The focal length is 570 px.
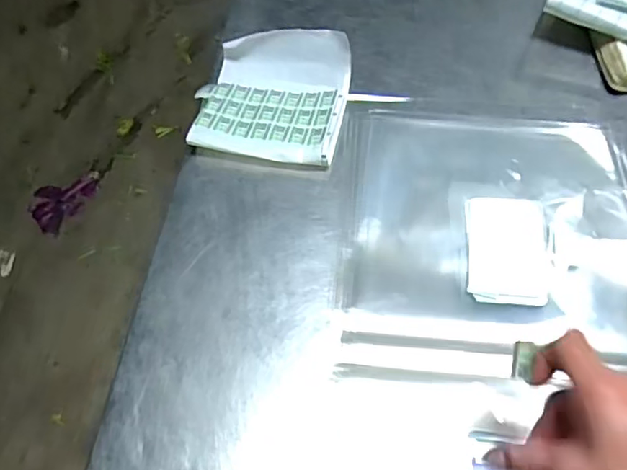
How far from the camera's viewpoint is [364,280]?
49.4 cm

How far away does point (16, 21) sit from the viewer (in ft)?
6.341

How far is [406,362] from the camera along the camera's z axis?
0.456 m

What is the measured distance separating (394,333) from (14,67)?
5.935ft

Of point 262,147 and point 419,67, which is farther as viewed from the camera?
point 419,67

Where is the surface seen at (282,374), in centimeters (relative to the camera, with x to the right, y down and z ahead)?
(-2.5, 11.5, 46.7)

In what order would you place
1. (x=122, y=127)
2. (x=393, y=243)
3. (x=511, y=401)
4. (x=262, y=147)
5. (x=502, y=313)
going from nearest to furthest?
(x=511, y=401) < (x=502, y=313) < (x=393, y=243) < (x=262, y=147) < (x=122, y=127)

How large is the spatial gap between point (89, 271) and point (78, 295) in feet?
0.226

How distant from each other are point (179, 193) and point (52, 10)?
173.7 centimetres

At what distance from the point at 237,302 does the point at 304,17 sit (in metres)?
0.389

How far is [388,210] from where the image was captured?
539mm

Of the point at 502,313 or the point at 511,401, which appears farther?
the point at 502,313

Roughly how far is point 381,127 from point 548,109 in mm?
179

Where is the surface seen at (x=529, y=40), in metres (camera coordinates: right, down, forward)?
(0.249, -0.225, 0.653)

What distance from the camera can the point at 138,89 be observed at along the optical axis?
5.728ft

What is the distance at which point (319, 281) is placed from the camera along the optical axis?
0.507 metres

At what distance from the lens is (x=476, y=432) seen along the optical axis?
41.7 centimetres

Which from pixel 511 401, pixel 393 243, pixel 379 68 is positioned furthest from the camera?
pixel 379 68

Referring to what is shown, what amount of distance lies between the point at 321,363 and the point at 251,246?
13.3cm

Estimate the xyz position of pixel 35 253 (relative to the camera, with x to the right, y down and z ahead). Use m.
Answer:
(-0.711, 0.047, 1.448)

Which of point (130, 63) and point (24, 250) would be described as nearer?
point (24, 250)

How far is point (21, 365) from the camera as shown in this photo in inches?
50.67

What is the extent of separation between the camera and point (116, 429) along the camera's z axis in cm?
45.6
